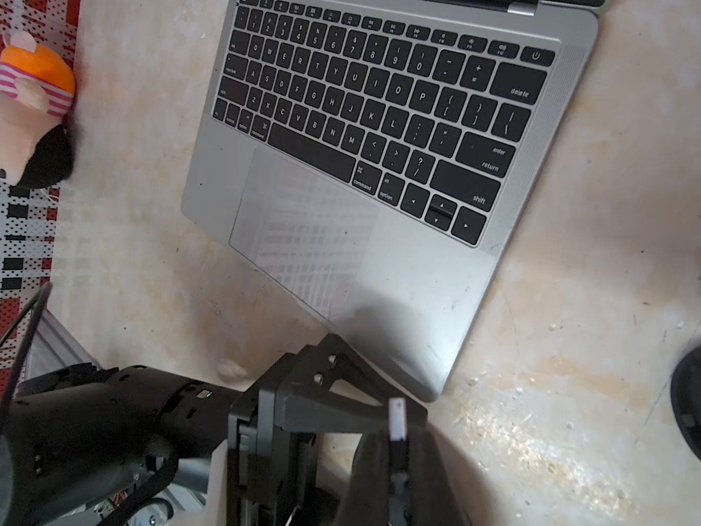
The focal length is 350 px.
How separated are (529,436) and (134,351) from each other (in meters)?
0.436

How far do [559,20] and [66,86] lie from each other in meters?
0.618

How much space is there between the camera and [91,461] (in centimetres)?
19.4

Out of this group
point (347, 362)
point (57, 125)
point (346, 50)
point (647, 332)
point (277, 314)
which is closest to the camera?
point (647, 332)

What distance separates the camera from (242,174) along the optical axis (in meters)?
0.316

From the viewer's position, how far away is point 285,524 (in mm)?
230

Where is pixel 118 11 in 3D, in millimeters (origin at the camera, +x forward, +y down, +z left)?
(473, -289, 282)

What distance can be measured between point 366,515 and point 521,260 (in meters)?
0.151

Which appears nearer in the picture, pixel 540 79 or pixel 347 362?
pixel 540 79

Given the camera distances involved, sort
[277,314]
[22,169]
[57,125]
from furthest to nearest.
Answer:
[57,125], [22,169], [277,314]

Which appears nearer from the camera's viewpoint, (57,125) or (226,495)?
(226,495)

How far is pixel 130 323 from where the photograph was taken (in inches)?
17.80

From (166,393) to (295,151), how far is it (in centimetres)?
17.6

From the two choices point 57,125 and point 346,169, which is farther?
point 57,125

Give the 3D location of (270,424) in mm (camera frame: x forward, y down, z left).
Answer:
(188, 77, 39)

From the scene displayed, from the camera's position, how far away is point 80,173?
0.543m

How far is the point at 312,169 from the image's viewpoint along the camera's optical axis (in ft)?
0.877

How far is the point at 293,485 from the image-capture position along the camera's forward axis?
227mm

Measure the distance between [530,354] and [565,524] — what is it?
0.268 ft

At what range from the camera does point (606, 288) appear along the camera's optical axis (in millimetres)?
157

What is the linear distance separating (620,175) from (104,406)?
290mm

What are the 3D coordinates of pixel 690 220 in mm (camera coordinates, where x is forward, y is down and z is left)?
(137, -18, -150)

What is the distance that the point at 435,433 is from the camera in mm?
213
